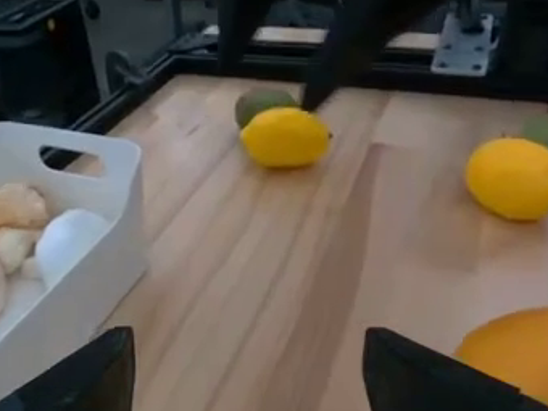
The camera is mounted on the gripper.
Would cropping away the right half of the photo leave the yellow fruit located at (543,348) in it?
no
Suppose the yellow fruit located at (543,348) were carried across to the other side of the gripper. Would the gripper then be to the right of it, as the camera sees it?
yes
